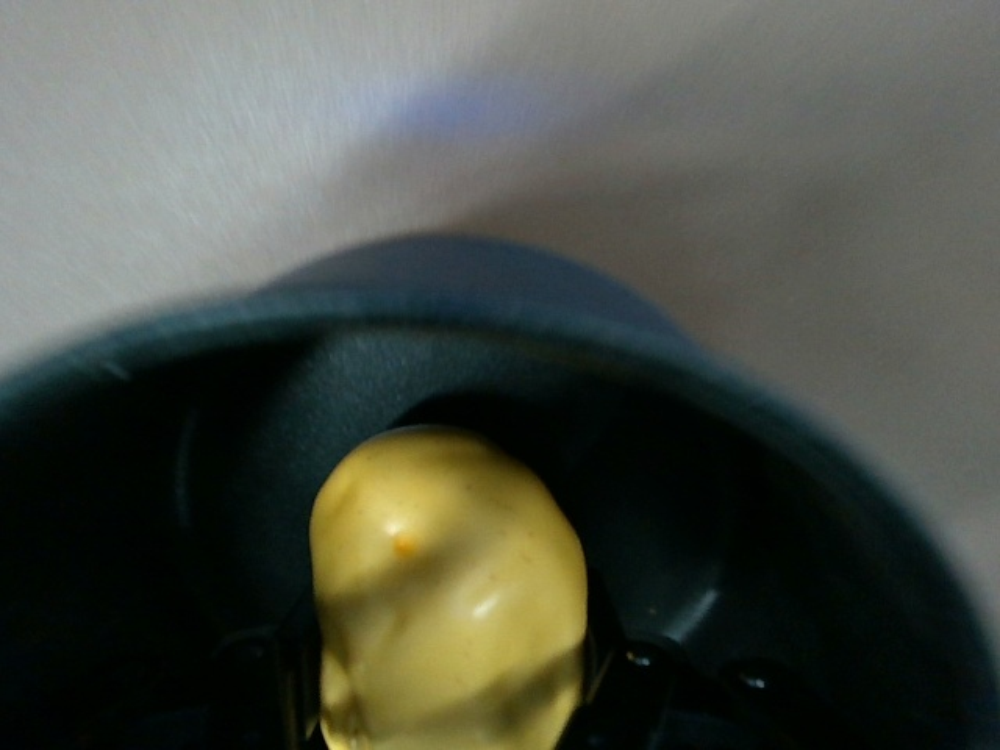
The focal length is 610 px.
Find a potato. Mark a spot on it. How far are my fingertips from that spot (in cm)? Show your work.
Where the fingertips would meet: pixel (464, 597), depth: about 16.4 cm
Potato: pixel (449, 586), depth: about 10.2 cm
Forward = object depth - fingertip depth = 10.2 - 16.4 = -6.2 cm
Right of the fingertips: about 0.2 cm
Down from the fingertips: about -2.4 cm
Distance = sqrt(forward^2 + right^2 + down^2) = sqrt((-6.2)^2 + 0.2^2 + (-2.4)^2) = 6.7 cm
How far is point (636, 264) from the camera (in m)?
0.139
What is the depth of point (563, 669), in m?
0.109
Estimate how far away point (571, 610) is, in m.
0.112
